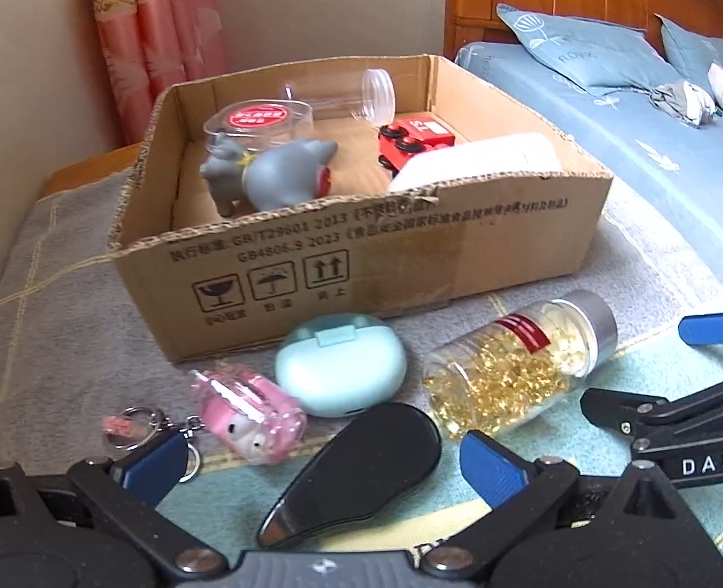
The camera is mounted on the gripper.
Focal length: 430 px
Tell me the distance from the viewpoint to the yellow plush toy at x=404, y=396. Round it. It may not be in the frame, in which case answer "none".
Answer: none
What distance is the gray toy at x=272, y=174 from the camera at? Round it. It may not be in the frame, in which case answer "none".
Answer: about 23 centimeters
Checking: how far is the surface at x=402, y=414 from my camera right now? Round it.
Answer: about 17 centimeters
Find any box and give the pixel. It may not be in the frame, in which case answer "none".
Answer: x=387, y=245
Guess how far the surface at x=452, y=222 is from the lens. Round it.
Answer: about 19 centimeters
